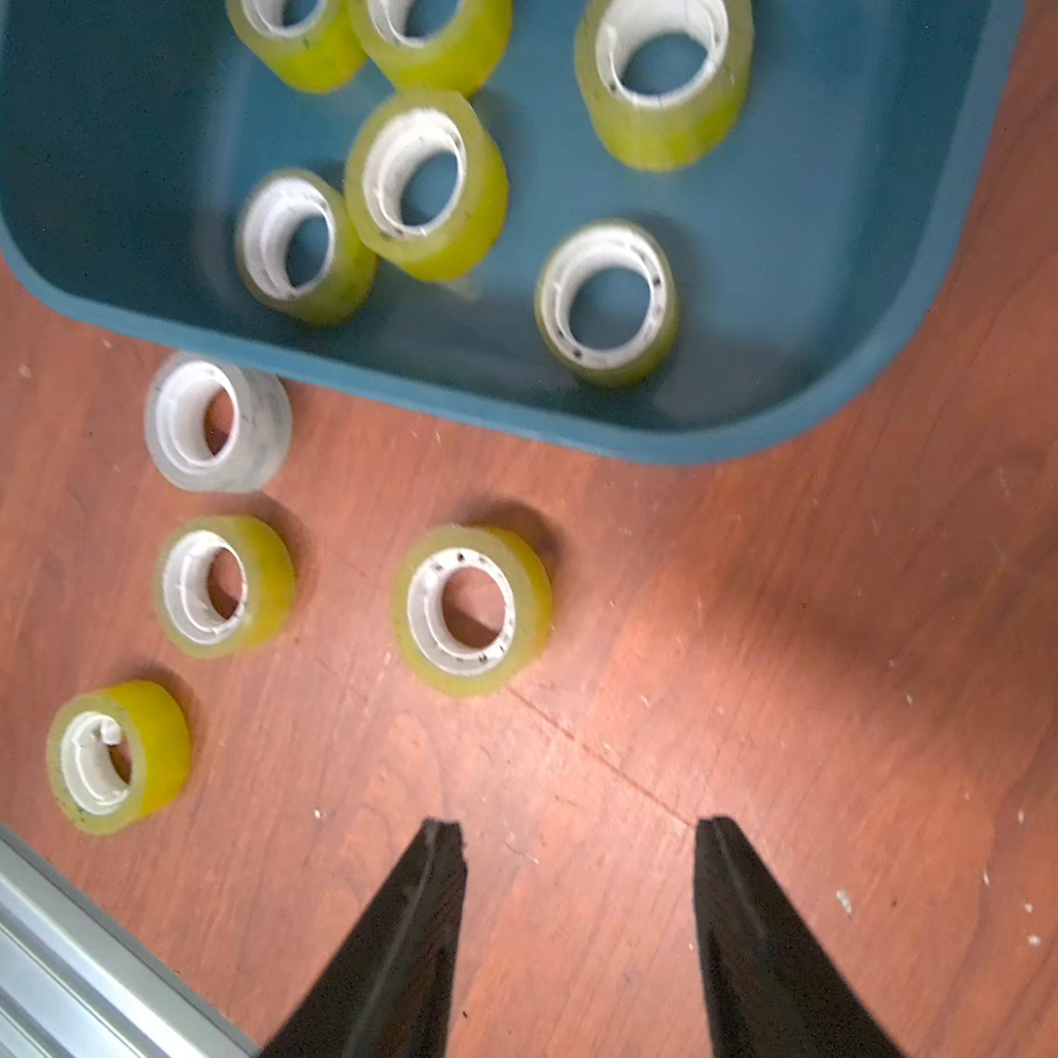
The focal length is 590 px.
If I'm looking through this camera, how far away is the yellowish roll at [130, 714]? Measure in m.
I'd estimate 0.212 metres.
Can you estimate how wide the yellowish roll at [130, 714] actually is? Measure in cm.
About 5.2 centimetres across.
